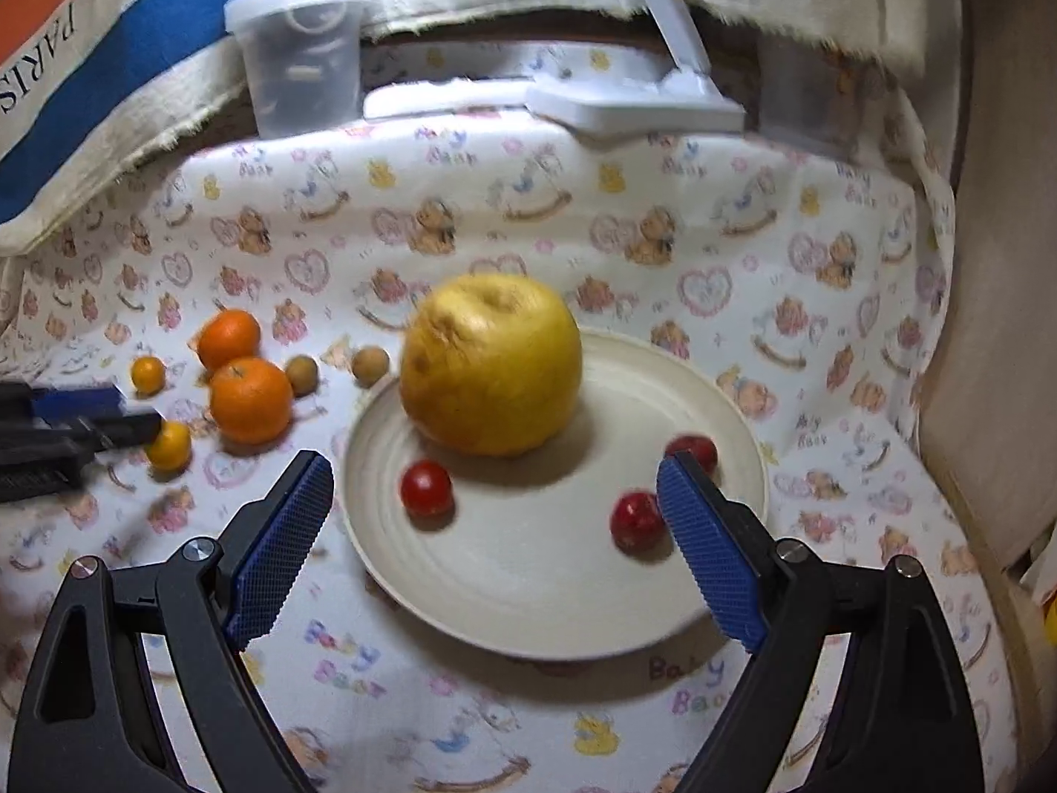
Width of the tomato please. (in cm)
2.3 cm.
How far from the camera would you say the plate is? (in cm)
15.3 cm.
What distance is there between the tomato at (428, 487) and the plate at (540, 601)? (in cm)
6.6 cm.
